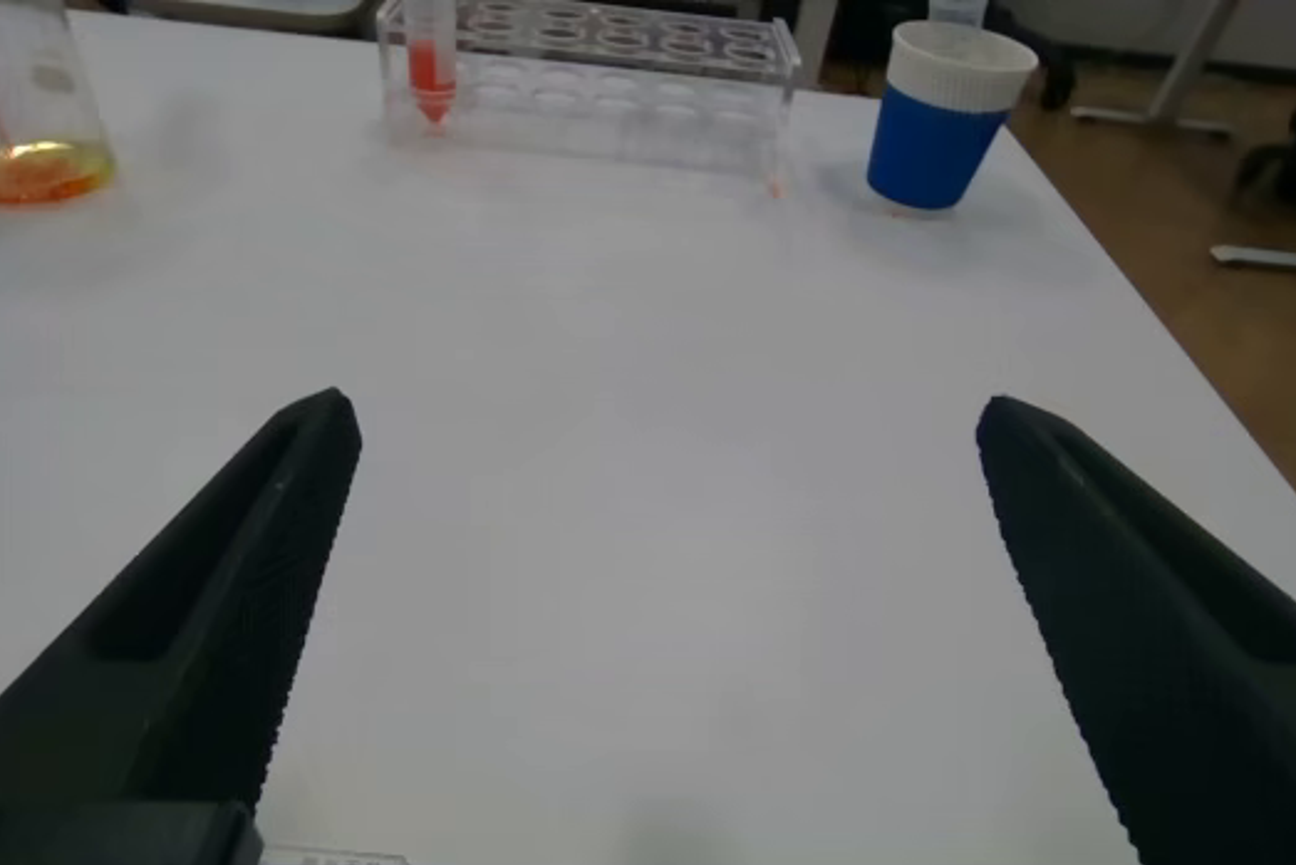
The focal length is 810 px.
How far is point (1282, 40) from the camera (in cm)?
314.8
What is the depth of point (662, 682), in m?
0.25
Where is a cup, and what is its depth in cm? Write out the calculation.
Position in the image: (957, 73)
Endpoints: (882, 106), (998, 128)
Size in the image = √((998 - 882)² + (128 - 106)²) = 118 px
Real size ≈ 6.4 cm
Distance = focal length × real size / size in the image = 810 × 6.4 / 118 = 43.9 cm
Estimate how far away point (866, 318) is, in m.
0.40
